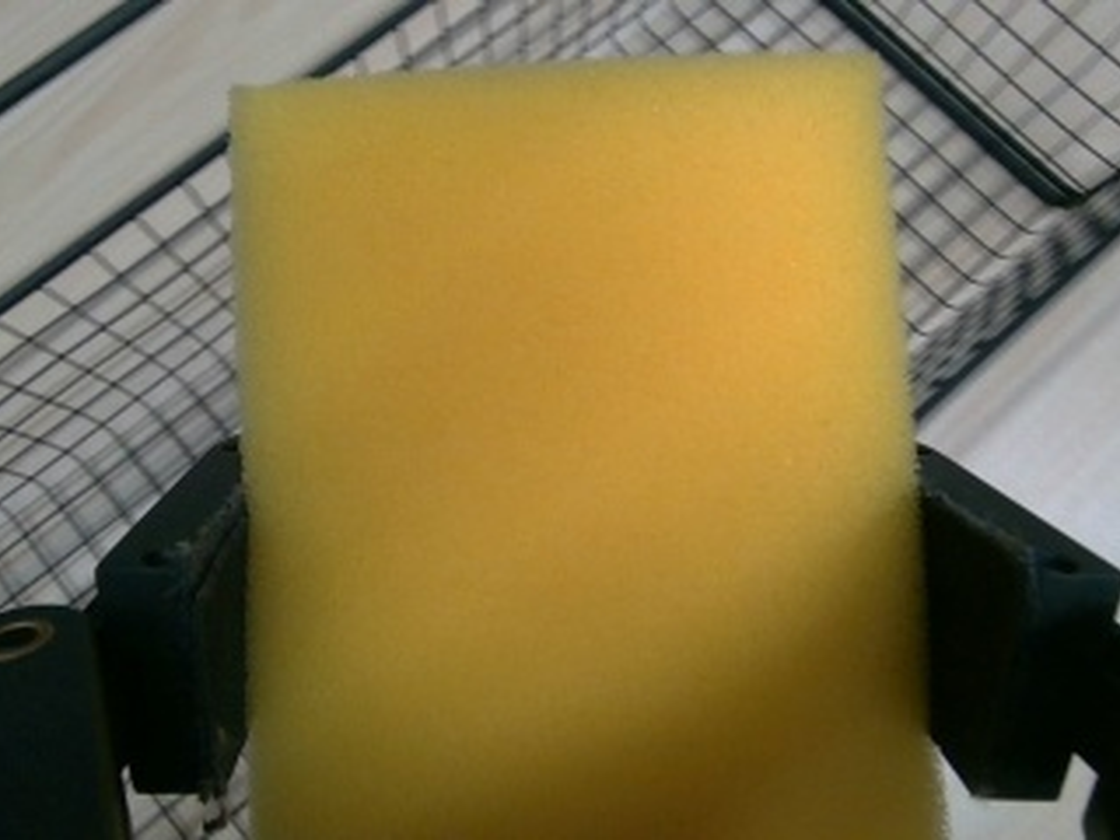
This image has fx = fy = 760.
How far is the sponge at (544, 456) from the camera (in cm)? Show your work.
Real size ~ 6.5 cm
Opposite edges: (249, 465), (910, 445)
Size in the image = sqrt((910 - 249)**2 + (465 - 445)**2) = 661 px
Depth = focal length * real size / size in the image = 760 * 6.5 / 661 = 7.5 cm
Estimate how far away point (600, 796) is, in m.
0.072
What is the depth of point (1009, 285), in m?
0.225
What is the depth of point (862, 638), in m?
0.074
